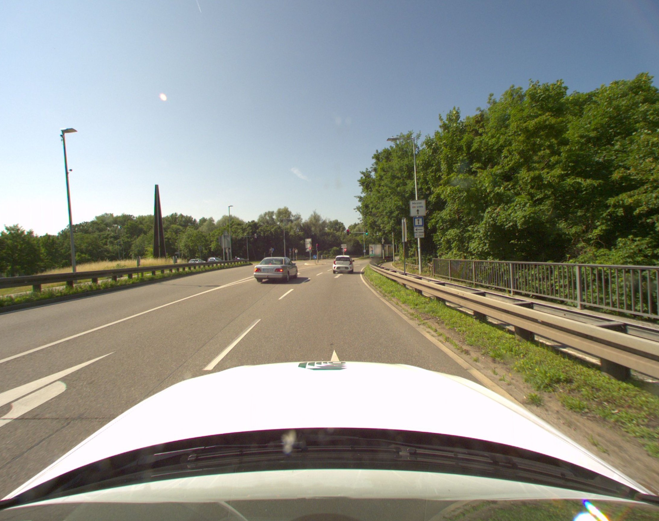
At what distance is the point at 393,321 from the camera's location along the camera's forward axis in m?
6.68

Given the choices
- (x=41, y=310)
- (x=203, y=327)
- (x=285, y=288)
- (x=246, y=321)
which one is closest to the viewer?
(x=203, y=327)

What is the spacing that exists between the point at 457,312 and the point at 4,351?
342 inches

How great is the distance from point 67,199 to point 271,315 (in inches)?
610

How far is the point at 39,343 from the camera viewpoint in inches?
200

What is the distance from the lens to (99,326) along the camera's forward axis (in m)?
6.27

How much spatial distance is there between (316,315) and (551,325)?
4937mm

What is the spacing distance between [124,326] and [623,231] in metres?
15.6

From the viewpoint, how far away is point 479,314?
5543mm

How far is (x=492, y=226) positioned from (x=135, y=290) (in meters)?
15.2

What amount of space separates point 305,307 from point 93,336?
16.3ft

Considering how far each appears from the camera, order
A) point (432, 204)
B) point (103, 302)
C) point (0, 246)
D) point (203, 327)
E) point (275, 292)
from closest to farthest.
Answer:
1. point (203, 327)
2. point (103, 302)
3. point (275, 292)
4. point (432, 204)
5. point (0, 246)

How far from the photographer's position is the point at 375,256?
61.0m

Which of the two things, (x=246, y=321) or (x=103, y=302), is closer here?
(x=246, y=321)

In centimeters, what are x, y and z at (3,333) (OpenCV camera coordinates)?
(-671, 147, 574)

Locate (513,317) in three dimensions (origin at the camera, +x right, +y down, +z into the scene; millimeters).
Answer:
(2652, 801, 4330)

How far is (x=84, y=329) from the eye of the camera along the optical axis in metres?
6.04

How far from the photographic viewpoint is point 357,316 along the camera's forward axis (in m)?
7.40

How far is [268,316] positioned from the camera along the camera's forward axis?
24.3 ft

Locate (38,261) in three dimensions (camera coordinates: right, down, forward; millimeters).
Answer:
(-74913, 229, 71521)

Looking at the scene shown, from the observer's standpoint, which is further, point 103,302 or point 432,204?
point 432,204

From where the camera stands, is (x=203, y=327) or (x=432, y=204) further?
(x=432, y=204)

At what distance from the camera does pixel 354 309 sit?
27.4 ft
